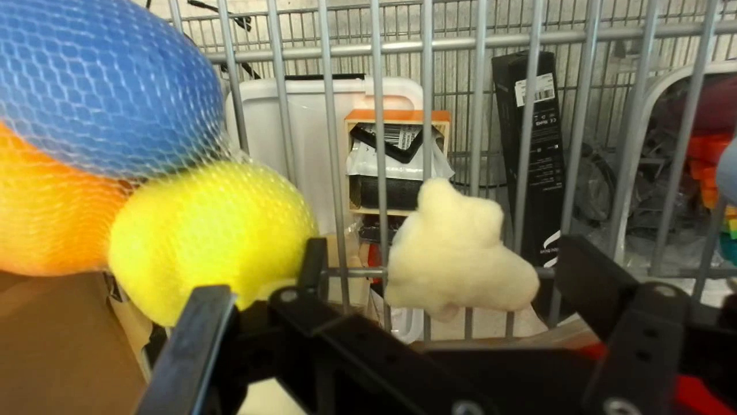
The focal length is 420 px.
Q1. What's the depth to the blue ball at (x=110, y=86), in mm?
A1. 126

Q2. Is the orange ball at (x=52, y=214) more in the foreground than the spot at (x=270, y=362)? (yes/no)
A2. No.

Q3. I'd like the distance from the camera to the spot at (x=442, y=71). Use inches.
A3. 32.1

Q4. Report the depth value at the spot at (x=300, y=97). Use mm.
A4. 591

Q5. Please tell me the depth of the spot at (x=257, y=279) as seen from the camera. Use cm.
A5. 14.8

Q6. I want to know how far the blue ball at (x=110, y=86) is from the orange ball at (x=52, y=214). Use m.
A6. 0.056

